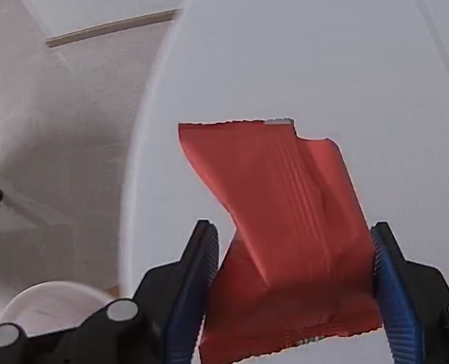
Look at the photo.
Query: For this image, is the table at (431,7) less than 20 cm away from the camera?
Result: No
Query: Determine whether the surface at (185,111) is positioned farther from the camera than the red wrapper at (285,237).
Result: Yes
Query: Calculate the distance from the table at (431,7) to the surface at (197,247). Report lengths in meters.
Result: Approx. 0.297 m
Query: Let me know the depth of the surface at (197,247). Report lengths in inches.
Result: Approx. 4.2 in
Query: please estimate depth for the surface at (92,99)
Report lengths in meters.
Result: Approx. 1.242 m
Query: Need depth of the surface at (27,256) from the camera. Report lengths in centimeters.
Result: Approx. 109.6 cm
